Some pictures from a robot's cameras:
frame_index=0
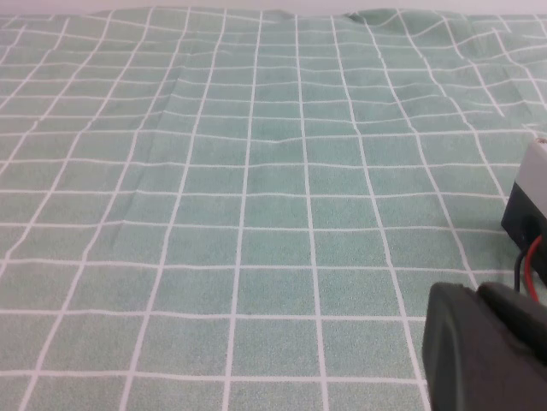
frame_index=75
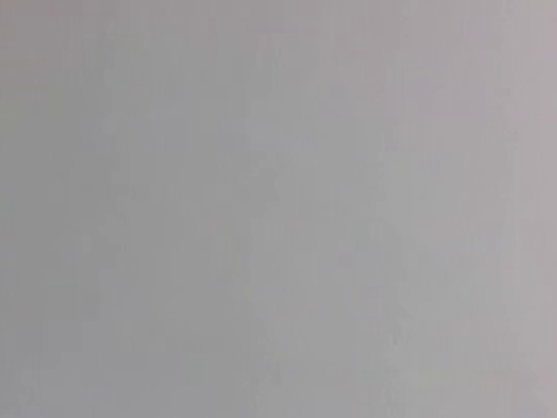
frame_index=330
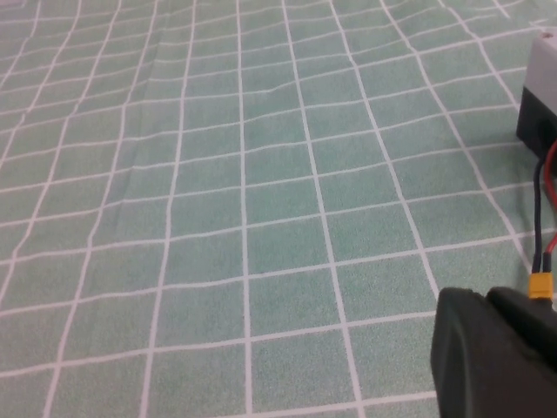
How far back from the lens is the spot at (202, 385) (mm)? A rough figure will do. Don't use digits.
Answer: two hundred fifty millimetres
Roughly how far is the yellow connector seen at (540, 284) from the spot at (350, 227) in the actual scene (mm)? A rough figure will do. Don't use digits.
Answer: one hundred three millimetres
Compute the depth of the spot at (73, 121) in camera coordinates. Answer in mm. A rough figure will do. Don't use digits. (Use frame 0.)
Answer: four hundred eighty-two millimetres
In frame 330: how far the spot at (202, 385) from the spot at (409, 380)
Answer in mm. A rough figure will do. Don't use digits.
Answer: ninety-five millimetres
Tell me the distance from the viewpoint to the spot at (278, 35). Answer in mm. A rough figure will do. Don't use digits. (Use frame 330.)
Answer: five hundred eight millimetres
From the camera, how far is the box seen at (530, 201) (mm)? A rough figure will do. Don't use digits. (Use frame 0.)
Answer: three hundred twenty-six millimetres
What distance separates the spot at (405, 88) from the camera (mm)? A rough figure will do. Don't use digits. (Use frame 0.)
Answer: five hundred thirty-five millimetres
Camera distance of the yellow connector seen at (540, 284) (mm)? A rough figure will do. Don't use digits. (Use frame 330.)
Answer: two hundred fifty millimetres
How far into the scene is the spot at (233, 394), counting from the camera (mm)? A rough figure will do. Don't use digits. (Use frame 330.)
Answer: two hundred forty-four millimetres
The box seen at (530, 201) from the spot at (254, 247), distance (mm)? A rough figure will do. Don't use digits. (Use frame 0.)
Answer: one hundred seventy-six millimetres
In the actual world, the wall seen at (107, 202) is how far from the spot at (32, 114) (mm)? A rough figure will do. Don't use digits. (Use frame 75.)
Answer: sixty-eight millimetres
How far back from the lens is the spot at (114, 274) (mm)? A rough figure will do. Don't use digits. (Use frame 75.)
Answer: seven hundred fifty-three millimetres
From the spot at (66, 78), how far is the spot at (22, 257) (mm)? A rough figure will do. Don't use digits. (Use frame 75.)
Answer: one hundred eight millimetres
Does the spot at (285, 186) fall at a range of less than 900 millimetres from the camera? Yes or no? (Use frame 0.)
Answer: yes
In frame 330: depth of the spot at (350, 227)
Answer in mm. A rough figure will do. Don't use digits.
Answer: three hundred nine millimetres
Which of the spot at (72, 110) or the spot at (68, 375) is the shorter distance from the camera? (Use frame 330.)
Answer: the spot at (68, 375)
